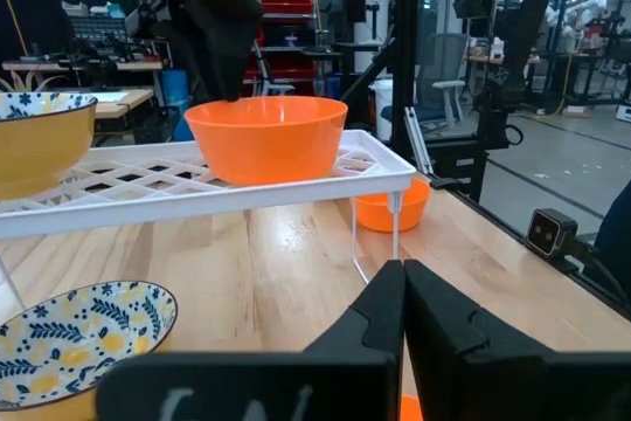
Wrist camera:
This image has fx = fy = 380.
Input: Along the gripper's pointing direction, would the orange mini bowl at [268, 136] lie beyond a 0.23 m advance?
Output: nope
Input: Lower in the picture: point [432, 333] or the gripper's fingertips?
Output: Point [432, 333] is lower in the picture.
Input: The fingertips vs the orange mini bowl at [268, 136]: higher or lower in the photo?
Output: The fingertips are lower in the photo.
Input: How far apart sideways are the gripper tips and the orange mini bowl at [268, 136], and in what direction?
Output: For the orange mini bowl at [268, 136]: 7.5 cm to the left.
